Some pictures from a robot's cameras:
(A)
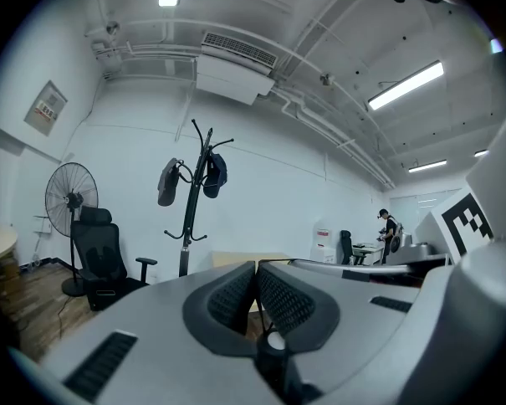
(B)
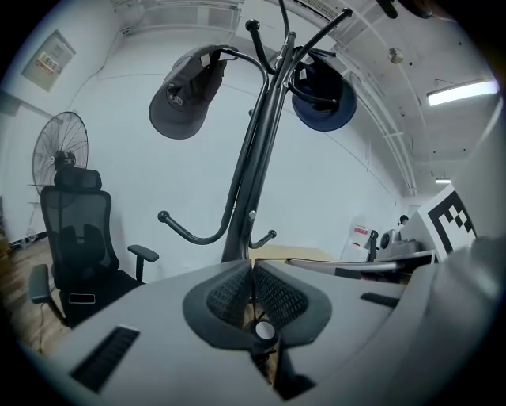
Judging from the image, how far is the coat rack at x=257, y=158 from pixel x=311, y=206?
1.31m
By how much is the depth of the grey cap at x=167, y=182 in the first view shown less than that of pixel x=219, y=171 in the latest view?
0.24m
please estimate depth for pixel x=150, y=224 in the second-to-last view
1.31m
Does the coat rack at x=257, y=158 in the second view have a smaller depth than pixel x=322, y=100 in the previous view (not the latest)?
yes
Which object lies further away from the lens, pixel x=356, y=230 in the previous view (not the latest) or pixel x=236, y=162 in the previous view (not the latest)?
pixel x=356, y=230 in the previous view (not the latest)
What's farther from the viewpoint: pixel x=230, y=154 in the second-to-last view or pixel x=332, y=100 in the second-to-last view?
pixel x=332, y=100 in the second-to-last view
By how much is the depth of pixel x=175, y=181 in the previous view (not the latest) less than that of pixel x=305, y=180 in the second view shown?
0.47m
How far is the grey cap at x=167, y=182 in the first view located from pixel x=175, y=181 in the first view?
0.06m
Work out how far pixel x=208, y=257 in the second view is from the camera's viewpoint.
1.04m
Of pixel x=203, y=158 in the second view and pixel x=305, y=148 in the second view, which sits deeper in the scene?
pixel x=305, y=148 in the second view
